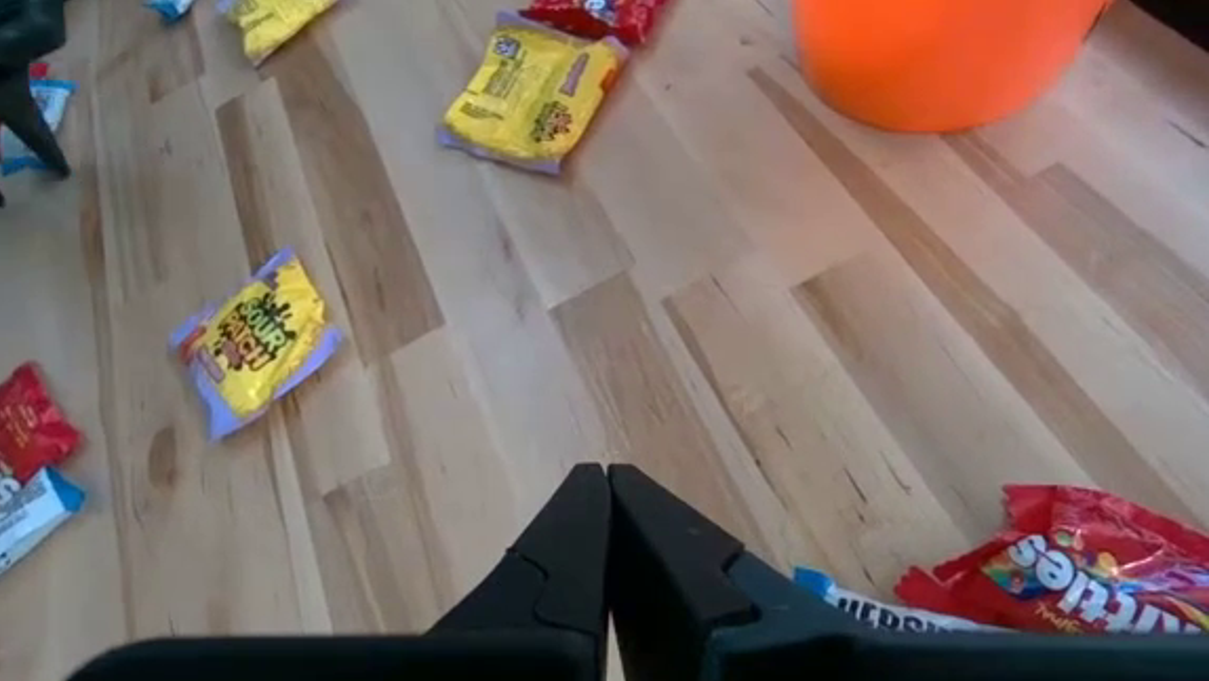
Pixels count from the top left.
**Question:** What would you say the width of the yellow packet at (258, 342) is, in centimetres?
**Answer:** 7.4 cm

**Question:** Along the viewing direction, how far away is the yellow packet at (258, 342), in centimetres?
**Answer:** 32.5 cm

